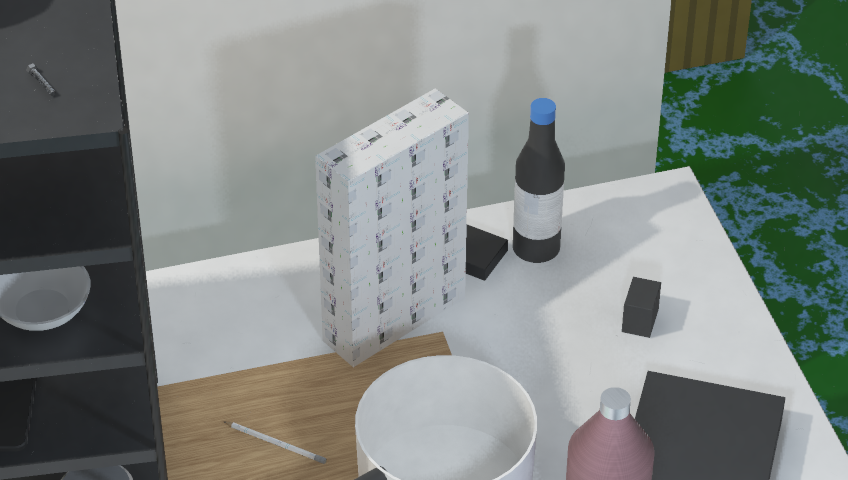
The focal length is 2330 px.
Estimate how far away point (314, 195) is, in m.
3.069
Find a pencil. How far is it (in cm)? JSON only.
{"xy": [277, 442], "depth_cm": 267.5}
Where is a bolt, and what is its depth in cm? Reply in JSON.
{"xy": [38, 76], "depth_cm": 219.3}
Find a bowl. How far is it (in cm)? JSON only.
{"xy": [43, 297], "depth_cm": 240.5}
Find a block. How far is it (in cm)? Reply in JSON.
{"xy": [641, 307], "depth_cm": 277.5}
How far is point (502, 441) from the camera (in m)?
2.678
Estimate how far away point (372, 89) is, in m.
2.972
